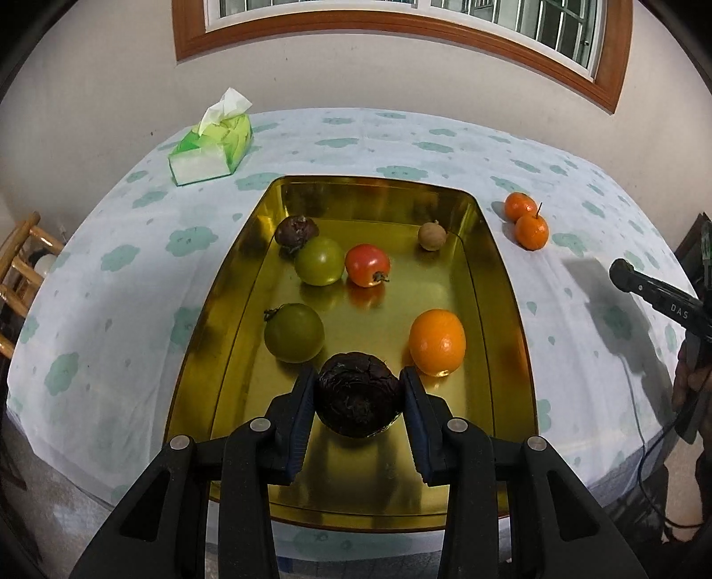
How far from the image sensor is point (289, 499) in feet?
0.391

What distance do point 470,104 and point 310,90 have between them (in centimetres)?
48.2

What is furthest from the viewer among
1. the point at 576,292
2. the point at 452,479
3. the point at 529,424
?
the point at 576,292

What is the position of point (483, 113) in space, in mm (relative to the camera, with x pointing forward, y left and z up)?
(639, -394, 586)

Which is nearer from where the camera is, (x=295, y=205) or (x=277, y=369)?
(x=277, y=369)

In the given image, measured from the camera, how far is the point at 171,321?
18.2 cm

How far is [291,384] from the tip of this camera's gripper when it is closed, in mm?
53

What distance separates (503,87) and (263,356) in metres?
0.942

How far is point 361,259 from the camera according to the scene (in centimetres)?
19.0

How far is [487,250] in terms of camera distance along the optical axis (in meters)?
0.183

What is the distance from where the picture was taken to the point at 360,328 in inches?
7.32

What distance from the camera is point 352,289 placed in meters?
0.205

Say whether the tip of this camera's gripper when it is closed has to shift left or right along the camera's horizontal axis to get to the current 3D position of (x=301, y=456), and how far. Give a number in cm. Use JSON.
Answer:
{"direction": "left", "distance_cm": 1.7}

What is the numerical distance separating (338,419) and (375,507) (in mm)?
69

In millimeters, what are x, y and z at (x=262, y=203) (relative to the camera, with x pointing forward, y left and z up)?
(195, 74, 76)

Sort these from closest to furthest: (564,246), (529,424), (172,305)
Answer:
(529,424) < (172,305) < (564,246)

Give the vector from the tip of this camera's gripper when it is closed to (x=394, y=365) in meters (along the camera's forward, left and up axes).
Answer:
(0.041, -0.024, -0.006)

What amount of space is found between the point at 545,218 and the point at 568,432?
273 millimetres

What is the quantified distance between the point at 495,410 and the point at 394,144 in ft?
1.297

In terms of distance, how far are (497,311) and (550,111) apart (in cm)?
94.2

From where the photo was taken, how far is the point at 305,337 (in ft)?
0.492

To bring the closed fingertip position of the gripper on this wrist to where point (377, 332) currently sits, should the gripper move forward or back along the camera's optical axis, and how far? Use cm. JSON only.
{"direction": "forward", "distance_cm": 5.4}

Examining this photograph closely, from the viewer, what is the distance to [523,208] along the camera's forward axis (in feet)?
0.824

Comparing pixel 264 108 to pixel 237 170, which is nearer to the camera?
pixel 237 170

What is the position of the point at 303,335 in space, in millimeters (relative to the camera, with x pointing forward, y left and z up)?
(150, 30, -19)

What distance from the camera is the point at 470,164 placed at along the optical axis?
35.8 centimetres

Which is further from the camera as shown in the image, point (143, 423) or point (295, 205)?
point (295, 205)
